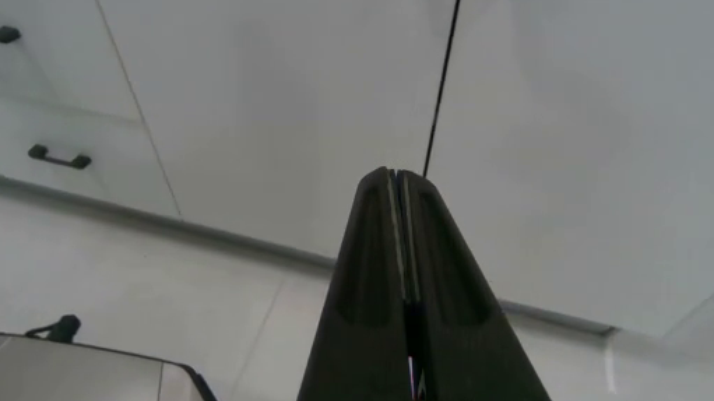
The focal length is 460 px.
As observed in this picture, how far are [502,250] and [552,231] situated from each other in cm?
7.7

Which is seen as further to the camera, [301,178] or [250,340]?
[250,340]

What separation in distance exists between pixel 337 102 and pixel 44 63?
1.289 feet

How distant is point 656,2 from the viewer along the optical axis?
363 millimetres

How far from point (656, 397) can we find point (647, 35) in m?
0.599

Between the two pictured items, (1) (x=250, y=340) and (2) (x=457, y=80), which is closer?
(2) (x=457, y=80)

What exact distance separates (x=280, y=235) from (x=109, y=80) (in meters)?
0.321

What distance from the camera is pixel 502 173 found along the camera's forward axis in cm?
53.2

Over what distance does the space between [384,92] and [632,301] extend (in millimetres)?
457

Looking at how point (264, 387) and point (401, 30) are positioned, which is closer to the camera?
point (401, 30)

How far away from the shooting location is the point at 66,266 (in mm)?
826

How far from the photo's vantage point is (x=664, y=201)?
50.0cm

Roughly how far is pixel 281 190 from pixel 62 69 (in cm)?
31.9

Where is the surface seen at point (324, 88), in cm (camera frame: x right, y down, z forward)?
(-3.5, -12.3, 50.9)

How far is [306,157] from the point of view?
1.944 ft

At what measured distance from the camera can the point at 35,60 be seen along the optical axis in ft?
1.944

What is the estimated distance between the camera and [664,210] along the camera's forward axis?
50.8 cm

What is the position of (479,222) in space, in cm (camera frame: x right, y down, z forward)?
(16.2, 3.0, 60.3)

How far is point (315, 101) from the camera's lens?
52.5 centimetres

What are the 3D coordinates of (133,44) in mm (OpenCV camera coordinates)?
(-258, -181, 531)

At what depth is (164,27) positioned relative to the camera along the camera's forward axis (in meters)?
0.502

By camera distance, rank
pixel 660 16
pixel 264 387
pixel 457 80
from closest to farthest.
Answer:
pixel 660 16 → pixel 457 80 → pixel 264 387

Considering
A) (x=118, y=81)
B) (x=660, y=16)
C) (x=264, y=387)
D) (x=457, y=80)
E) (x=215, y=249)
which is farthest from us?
(x=215, y=249)
